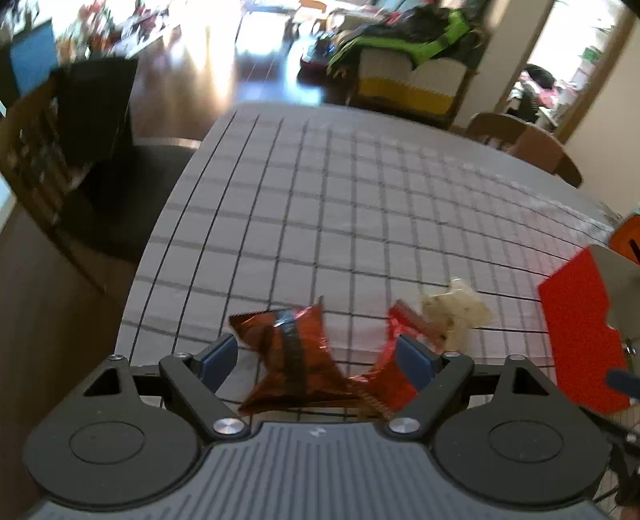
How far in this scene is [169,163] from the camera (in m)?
0.763

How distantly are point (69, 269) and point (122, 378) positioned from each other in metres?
1.370

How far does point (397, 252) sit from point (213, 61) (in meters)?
2.949

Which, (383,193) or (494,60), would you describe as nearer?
(383,193)

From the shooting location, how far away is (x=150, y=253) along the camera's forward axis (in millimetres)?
285

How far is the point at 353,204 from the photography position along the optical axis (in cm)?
36.6

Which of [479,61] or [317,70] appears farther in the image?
[317,70]

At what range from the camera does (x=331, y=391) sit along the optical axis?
20.4cm

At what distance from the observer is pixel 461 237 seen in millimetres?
372

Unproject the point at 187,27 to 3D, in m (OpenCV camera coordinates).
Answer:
(-1.690, -3.122, 2.700)

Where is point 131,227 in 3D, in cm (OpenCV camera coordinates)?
(-46.1, -9.8, 63.8)

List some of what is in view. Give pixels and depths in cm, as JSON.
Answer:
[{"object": "dark red foil packet", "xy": [294, 358], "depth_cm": 20.0}]

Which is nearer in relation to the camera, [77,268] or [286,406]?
[286,406]

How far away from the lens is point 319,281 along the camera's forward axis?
0.990 feet

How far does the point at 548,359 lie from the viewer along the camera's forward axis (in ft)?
0.971

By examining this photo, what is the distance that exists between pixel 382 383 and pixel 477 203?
0.343 meters

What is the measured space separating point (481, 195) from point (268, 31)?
359.0 centimetres

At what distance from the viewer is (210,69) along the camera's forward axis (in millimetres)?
2157
